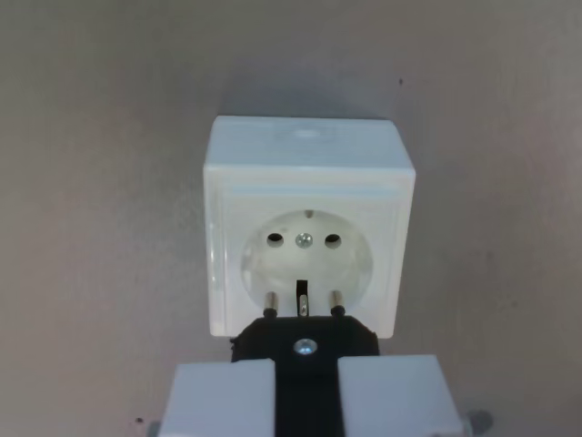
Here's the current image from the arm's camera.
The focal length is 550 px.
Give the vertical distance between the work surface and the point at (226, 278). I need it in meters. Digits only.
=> 0.051
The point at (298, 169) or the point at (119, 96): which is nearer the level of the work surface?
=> point at (119, 96)
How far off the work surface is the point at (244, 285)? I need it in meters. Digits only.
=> 0.051
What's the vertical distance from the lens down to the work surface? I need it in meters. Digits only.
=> 0.190
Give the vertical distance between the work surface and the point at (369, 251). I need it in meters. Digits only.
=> 0.049
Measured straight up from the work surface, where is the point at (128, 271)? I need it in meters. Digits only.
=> 0.000
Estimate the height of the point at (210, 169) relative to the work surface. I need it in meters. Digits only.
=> 0.049
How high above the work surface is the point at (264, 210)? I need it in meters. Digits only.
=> 0.052
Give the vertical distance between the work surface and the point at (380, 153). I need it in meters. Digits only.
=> 0.037
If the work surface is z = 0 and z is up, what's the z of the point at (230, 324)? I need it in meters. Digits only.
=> 0.051
